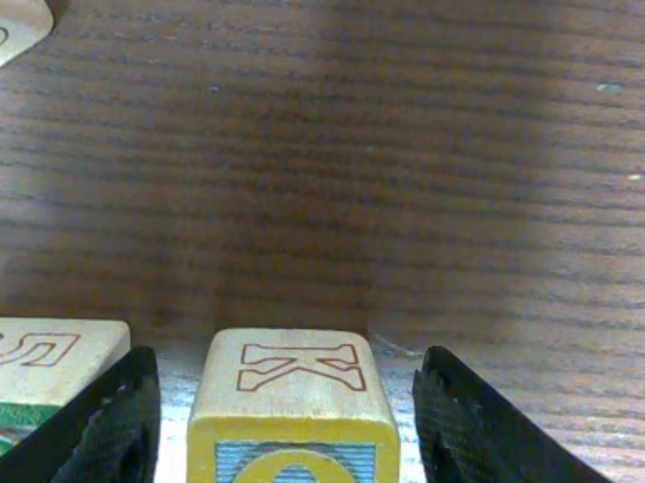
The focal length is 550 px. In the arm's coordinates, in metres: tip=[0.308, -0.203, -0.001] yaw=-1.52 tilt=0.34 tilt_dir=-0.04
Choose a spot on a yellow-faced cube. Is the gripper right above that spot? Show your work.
Yellow-faced cube: pixel (291, 420)
Where the gripper would land: (278, 379)
Gap right in the image ≈ 0.001 m
Gap up in the image ≈ 0.005 m (as if seen from straight overhead; perspective puts the point's pixel below the landing spot)
Image right, in the arm's axes = (cos(yaw), sin(yaw)) = (cos(-1.52), sin(-1.52)) = (0.051, -0.999)
Image up, in the arm's axes = (-sin(yaw), cos(yaw)) = (0.999, 0.051)
Move = gap right · image right + gap up · image up = 0.001 · (0.051, -0.999) + 0.005 · (0.999, 0.051) = (0.005, -0.001) m
Target = tip + move = (0.308, -0.203) + (0.005, -0.001) = (0.313, -0.204) m
Length of the move = √(0.005² + (-0.001)²) = 0.005 m
Lined up (within 0.02 m)? 0.005 < 0.02, so yes
